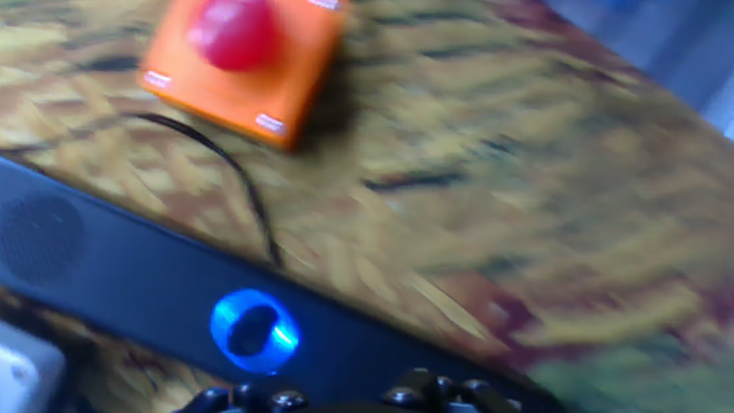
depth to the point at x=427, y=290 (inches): 13.9
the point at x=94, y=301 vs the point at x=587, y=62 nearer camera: point at x=94, y=301
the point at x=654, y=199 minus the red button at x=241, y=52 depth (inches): 3.6
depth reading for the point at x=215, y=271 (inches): 11.7
